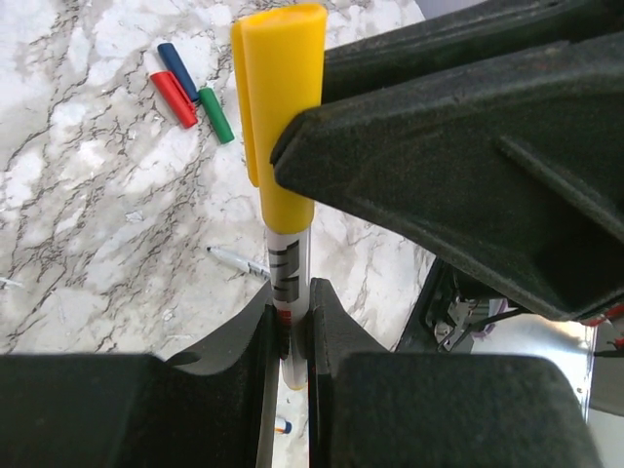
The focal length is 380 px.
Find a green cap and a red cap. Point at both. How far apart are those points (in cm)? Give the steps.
Green cap: pixel (211, 104), depth ~ 28.5 cm
Red cap: pixel (166, 82), depth ~ 26.3 cm
Gap in the image plane ~ 2.7 cm
Depth gap = 28.5 - 26.3 = 2.2 cm
Straight-line distance = sqrt(gap in the image plane**2 + depth gap**2) = sqrt(2.7**2 + 2.2**2) = 3.5 cm
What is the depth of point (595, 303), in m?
0.08
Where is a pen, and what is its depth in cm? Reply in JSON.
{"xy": [278, 44], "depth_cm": 5.6}
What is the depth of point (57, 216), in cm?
22.0
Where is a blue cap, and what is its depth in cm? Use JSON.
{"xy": [168, 53], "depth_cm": 26.7}
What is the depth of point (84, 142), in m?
0.23
